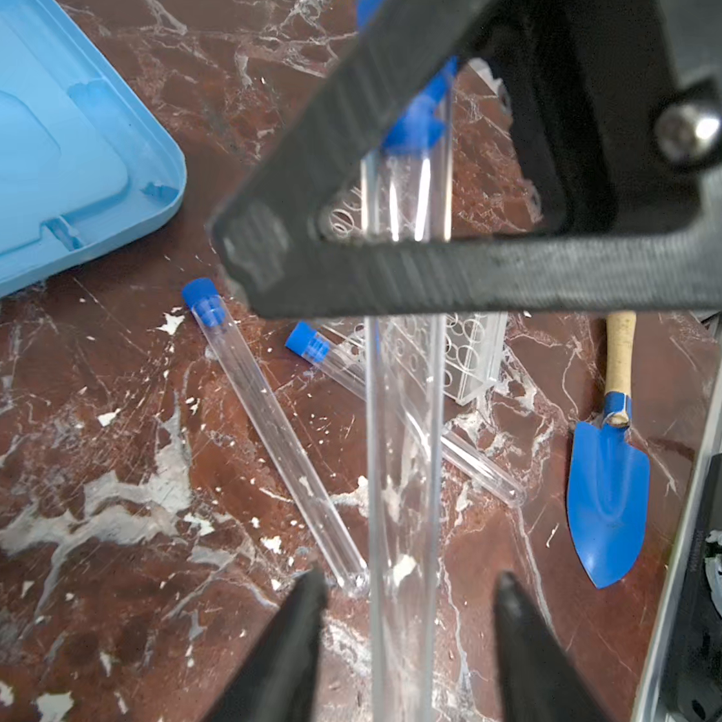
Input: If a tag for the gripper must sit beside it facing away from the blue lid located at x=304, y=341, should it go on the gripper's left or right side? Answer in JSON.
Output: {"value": "right"}
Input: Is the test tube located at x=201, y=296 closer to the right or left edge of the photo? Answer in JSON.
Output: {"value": "left"}
